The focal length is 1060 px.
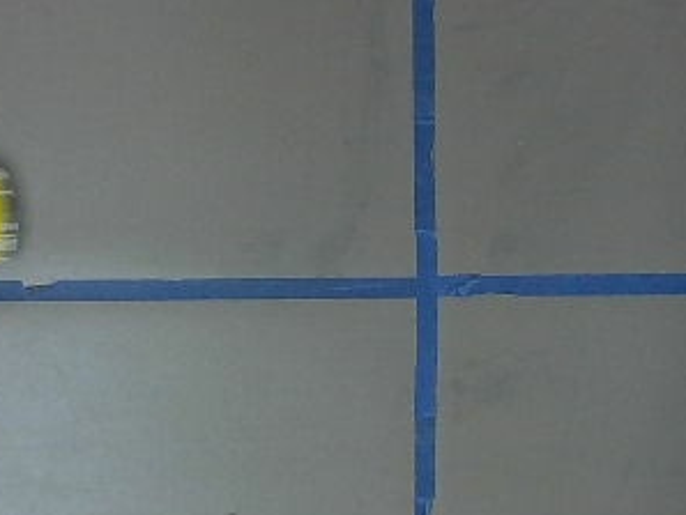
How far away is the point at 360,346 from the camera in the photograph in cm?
50.7

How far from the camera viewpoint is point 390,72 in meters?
0.50

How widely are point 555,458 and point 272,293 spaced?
0.16 metres

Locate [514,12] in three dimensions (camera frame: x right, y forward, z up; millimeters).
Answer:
(80, 495, 113)

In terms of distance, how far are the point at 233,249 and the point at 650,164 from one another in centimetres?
20.0

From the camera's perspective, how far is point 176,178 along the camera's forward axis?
1.658 ft

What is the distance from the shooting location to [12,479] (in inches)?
20.32

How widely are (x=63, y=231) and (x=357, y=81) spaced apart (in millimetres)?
156

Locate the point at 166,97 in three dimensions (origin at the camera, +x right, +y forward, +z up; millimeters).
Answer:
(-82, 503, 74)

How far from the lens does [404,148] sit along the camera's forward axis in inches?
19.71

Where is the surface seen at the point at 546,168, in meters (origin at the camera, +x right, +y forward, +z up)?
(0.096, 0.499, 0.042)

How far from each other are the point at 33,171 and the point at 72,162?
0.062ft

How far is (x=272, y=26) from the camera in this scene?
19.67 inches

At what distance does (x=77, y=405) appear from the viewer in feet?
1.68

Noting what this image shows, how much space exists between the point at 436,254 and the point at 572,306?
2.74 inches

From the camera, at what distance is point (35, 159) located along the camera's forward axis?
1.665ft

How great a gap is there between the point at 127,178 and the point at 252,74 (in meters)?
0.08

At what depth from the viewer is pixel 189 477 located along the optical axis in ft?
1.68
